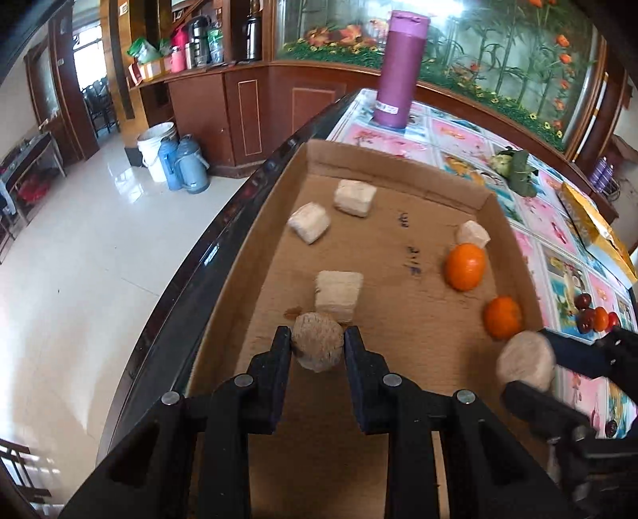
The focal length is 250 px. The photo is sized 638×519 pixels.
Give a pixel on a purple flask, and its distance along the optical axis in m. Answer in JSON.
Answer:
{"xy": [400, 68], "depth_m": 0.267}

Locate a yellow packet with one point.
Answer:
(593,223)

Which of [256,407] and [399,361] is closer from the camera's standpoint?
[256,407]

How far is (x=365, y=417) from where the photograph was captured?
65 millimetres

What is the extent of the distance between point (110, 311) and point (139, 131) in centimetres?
138.2

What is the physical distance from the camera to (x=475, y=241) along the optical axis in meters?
0.181

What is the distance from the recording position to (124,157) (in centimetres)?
173.4

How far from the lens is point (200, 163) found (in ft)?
4.032

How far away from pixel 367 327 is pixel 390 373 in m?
0.068

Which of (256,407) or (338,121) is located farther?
(338,121)

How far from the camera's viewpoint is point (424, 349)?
140 millimetres

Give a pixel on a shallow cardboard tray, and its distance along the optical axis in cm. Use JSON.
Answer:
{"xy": [398, 279], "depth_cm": 17.0}

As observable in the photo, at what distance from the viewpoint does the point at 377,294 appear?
16.2cm

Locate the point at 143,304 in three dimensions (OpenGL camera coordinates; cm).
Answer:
(-82.0, -16.6, -93.3)

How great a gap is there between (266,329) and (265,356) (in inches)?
1.99

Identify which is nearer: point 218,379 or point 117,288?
point 218,379

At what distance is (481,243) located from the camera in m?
0.180

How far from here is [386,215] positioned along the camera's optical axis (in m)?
0.208

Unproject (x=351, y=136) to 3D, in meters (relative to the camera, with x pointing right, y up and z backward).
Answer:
(0.048, 0.186, -0.307)

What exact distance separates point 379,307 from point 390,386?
0.281ft
